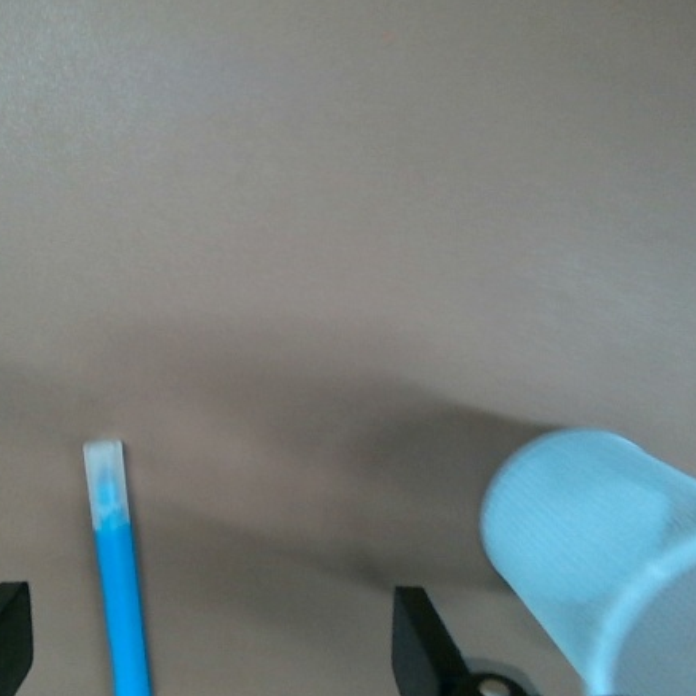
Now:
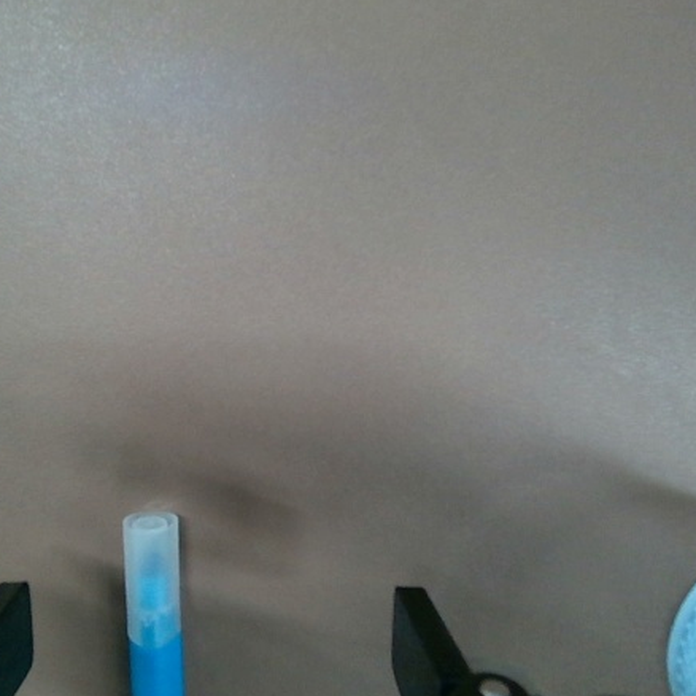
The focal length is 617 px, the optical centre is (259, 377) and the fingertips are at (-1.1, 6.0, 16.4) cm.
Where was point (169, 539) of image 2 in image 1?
[116, 458]
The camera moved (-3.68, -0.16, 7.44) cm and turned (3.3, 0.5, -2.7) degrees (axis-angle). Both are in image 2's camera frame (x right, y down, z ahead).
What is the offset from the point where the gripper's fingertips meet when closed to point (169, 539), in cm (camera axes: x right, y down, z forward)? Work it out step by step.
Match in image 1: (116, 458)
Lens distortion: small
Corrected for the turn = (116, 458) rotated by (-3.3, -0.5, 2.7) degrees = (104, 488)
Disparity in x = 104 − 169 = -65 px
Pixels from centre = 104 − 259 = -155 px
Depth = (focal length × move right − pixels from centre × move ahead) ÷ disparity = (617 × (-3.68) − (-155) × 7.44) ÷ (-65) = (-2270.56 − (-1153.2)) ÷ (-65) = -1117.36 ÷ (-65) = 17.2 cm
Right of the camera = (x − centre x) × depth ÷ focal length = (169 − 259) × 17.2 ÷ 617 = -2.5 cm
Down from the camera = (y − centre y) × depth ÷ focal length = (539 − 377) × 17.2 ÷ 617 = 4.5 cm
Offset = (right, down, depth) − fingertips = (-2.5, 4.5, 17.2) − (-1.1, 6.0, 16.4) = (-1.4, -1.5, 0.8) cm
Between the fingers? maybe
